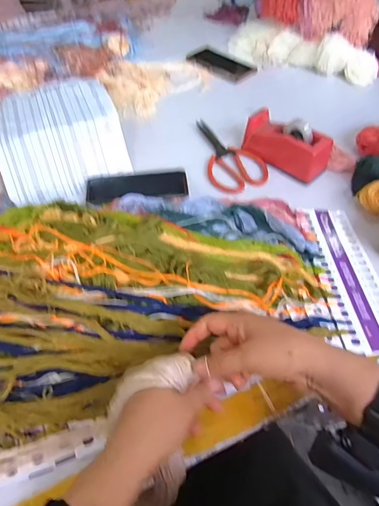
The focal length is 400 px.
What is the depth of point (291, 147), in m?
0.65
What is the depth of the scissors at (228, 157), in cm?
73.1
